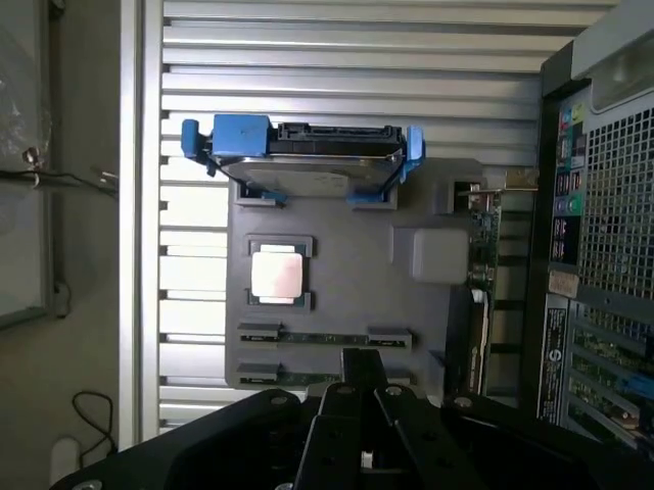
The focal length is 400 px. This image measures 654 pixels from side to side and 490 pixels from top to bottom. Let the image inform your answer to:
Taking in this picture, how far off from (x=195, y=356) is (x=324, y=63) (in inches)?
11.17

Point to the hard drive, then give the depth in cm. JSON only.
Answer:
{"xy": [308, 164], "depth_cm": 20.4}

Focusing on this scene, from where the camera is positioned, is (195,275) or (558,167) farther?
(195,275)

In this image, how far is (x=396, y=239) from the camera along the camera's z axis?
0.326 meters

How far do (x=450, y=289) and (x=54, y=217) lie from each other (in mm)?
1281

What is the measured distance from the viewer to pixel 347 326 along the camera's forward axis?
34.8 cm

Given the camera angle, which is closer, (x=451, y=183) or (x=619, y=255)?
(x=619, y=255)

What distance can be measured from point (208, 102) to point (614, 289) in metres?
0.341

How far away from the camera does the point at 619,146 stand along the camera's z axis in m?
0.254

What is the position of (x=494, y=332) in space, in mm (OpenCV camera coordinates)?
(149, 73, 355)

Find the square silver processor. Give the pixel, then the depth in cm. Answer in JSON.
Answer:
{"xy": [277, 274], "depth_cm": 33.4}

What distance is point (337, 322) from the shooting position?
13.72 inches

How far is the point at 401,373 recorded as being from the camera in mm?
346

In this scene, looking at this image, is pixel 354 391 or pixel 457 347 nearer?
pixel 354 391

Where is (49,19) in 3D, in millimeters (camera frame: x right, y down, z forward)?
(-820, -682, 1180)

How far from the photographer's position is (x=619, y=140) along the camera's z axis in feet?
0.832

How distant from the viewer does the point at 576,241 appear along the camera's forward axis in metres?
0.296

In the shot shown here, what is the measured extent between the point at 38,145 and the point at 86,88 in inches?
9.01

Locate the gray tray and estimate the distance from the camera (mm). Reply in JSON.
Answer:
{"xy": [347, 287], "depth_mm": 347}

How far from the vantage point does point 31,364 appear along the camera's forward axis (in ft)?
4.079
